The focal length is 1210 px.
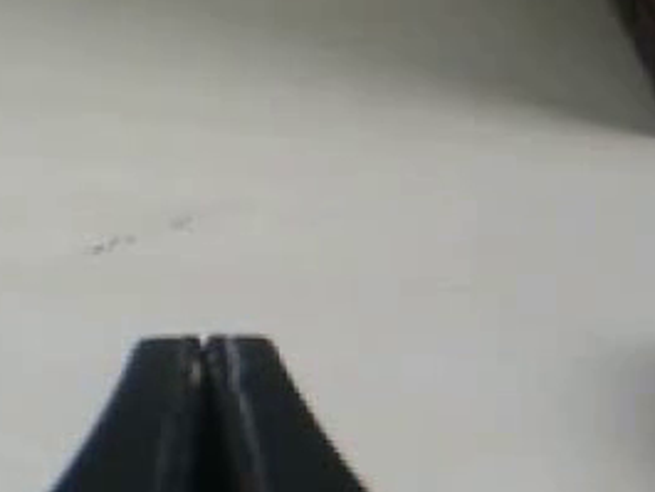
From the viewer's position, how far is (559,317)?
1.248ft

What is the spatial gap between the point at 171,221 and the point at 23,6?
0.455ft

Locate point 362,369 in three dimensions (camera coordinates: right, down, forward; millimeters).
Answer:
(9, 35, 355)

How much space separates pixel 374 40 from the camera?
0.481m

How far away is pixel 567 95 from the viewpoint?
1.530 ft

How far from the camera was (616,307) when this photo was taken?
387mm

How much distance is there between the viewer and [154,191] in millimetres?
400

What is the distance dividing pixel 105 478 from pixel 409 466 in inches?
9.82

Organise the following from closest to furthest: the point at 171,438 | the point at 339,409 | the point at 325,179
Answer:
the point at 171,438 → the point at 339,409 → the point at 325,179

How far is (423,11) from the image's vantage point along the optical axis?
500mm

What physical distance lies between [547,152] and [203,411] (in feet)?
1.164

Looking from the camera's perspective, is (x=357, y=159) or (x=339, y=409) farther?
(x=357, y=159)

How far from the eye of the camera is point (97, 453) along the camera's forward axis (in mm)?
93

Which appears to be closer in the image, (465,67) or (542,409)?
(542,409)

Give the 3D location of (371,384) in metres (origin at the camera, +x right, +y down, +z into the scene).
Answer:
(0.012, 0.038, 0.352)

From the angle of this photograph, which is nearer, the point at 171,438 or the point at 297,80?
the point at 171,438

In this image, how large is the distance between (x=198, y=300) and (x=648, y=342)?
13.3 cm

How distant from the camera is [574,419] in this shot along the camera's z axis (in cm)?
35.2

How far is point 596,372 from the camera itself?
366 mm

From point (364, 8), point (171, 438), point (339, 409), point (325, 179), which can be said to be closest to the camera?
point (171, 438)

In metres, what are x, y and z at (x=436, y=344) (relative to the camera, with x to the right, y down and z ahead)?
(0.031, 0.028, 0.366)

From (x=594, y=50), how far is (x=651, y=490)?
20.8cm
